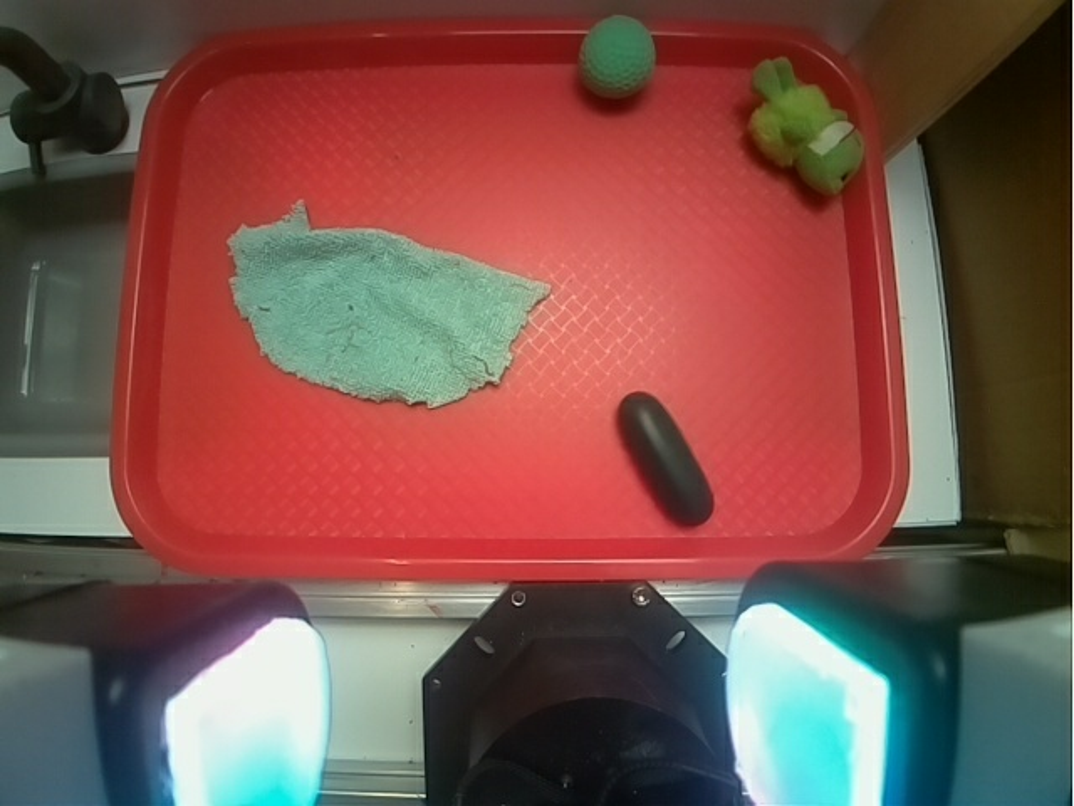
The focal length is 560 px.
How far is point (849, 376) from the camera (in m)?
0.295
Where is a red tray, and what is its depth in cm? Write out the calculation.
Position in the image: (505, 539)
Edge pixels: (123, 302), (896, 302)
Apparent span = 896 - 123 = 773 px
Real span ~ 41.5 cm
Distance = focal length * real span / apparent span = 560 * 41.5 / 773 = 30.1 cm
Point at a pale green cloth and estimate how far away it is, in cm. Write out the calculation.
Position in the image: (378, 313)
Edge pixels: (233, 268), (510, 360)
Apparent span = sqrt((510 - 233)**2 + (360 - 268)**2) = 292 px
Real span ~ 16.3 cm
Distance = focal length * real span / apparent span = 560 * 16.3 / 292 = 31.3 cm
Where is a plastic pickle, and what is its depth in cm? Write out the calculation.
Position in the image: (663, 454)
Edge pixels: (629, 395), (700, 525)
Apparent span = sqrt((700 - 629)**2 + (525 - 395)**2) = 148 px
Real span ~ 7.4 cm
Distance = focal length * real span / apparent span = 560 * 7.4 / 148 = 28.0 cm
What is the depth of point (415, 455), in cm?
29.2
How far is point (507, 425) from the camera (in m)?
0.293
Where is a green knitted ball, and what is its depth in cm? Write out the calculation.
Position in the image: (618, 57)
Edge pixels: (579, 57), (655, 57)
Apparent span = 655 - 579 = 76 px
Real span ~ 4.1 cm
Distance = focal length * real span / apparent span = 560 * 4.1 / 76 = 30.2 cm
